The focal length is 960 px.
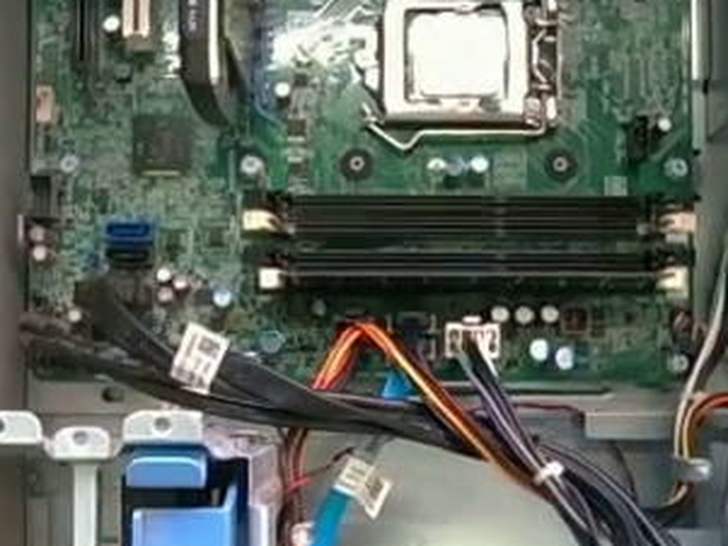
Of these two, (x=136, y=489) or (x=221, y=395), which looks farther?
(x=221, y=395)

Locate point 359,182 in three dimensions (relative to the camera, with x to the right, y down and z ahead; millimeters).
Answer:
(-2, -32, 359)

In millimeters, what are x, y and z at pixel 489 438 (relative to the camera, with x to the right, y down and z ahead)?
(39, 52, 295)

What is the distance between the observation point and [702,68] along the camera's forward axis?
37.5 cm

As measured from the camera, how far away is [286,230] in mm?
342

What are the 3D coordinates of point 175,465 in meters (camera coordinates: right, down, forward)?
(-0.041, 0.041, 0.203)

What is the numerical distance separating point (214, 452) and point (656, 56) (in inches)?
9.60

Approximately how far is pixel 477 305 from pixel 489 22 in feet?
0.344

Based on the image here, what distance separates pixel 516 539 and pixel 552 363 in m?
0.071

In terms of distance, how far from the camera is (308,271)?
336 millimetres

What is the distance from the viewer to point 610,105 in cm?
36.5

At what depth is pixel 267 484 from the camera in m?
0.247

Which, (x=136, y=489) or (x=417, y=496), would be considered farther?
(x=417, y=496)

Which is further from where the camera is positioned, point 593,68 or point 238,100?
point 593,68

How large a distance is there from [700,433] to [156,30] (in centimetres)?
24.3

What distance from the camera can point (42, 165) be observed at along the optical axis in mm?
357

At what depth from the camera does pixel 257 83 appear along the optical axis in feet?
1.176

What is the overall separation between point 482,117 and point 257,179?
85mm

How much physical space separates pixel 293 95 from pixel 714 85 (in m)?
0.157

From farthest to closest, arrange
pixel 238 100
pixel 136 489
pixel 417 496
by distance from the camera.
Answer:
pixel 417 496 > pixel 238 100 > pixel 136 489

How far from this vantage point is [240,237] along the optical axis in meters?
0.354

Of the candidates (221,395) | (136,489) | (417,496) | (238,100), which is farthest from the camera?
(417,496)

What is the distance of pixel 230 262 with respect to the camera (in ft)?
1.157
